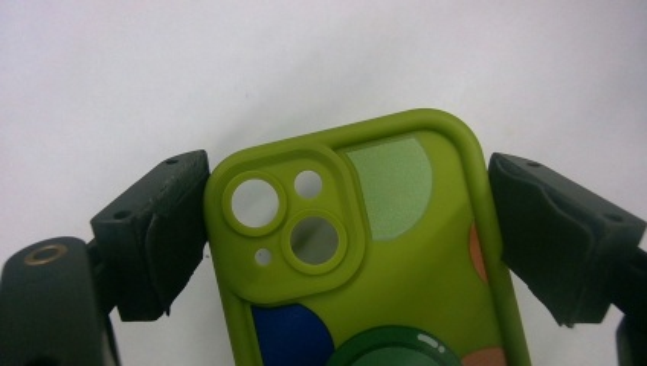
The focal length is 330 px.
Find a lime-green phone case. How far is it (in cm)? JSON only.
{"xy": [362, 275], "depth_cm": 8.6}
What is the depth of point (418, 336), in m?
0.084
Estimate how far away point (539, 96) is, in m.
0.148
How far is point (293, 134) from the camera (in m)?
0.144
